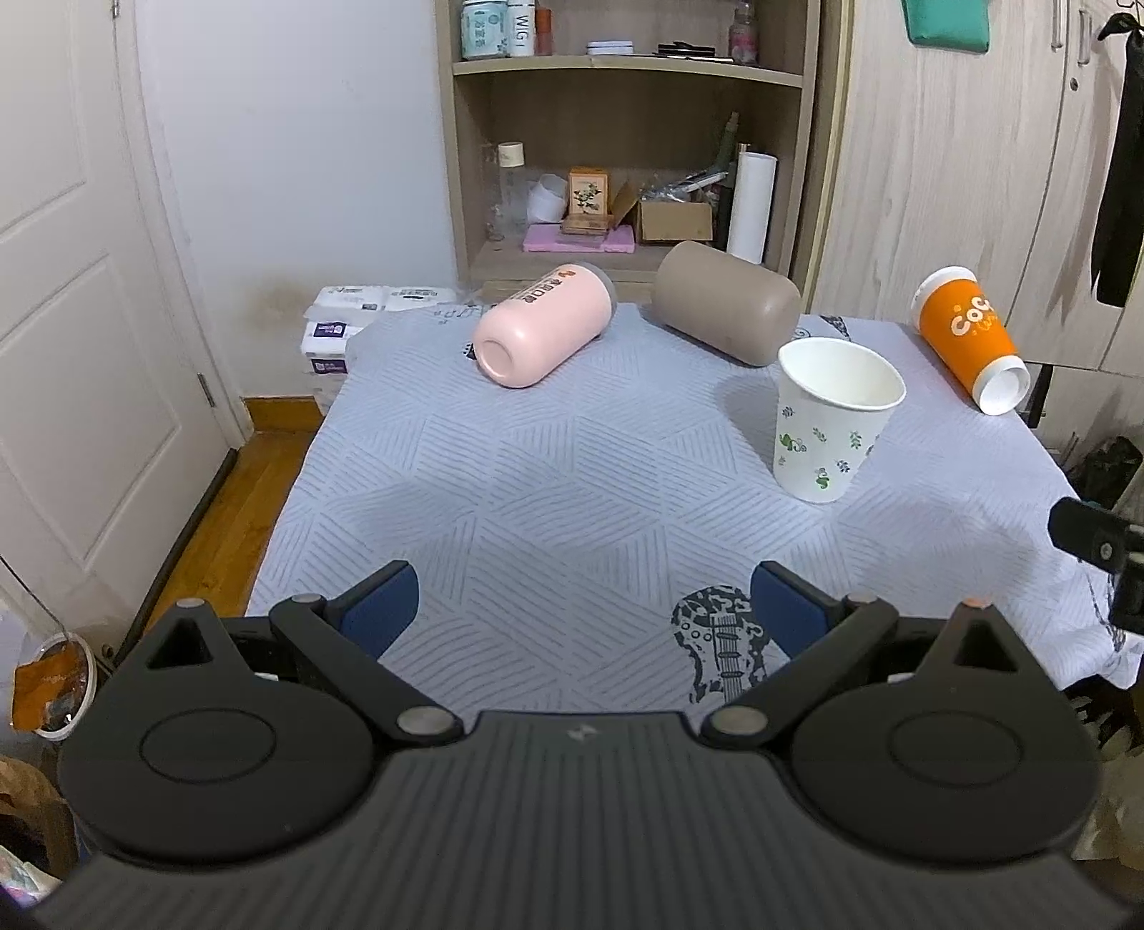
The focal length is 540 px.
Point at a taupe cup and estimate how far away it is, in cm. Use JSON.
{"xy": [726, 301], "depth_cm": 38.3}
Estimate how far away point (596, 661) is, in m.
0.225
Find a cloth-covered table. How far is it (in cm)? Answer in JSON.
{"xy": [558, 501], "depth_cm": 30.1}
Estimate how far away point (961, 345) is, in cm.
38.3
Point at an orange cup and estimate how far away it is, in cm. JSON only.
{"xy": [966, 333], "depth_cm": 37.8}
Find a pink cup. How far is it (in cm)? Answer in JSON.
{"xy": [544, 333], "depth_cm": 35.9}
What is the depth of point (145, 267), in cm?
90.2
